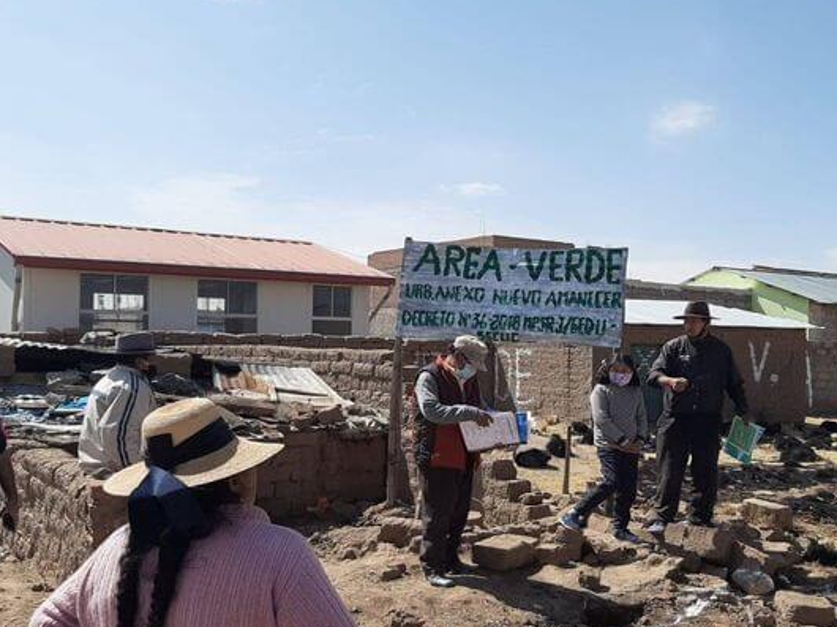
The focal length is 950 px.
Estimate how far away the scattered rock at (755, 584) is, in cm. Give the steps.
Opposite edges: (730, 580), (774, 584)
True span: about 32.5 cm
Span in pixels = sqrt((774 - 730)^2 + (584 - 580)^2) = 44 px
Depth = focal length * true span / span in pixels = 950 * 32.5 / 44 = 701.7 cm
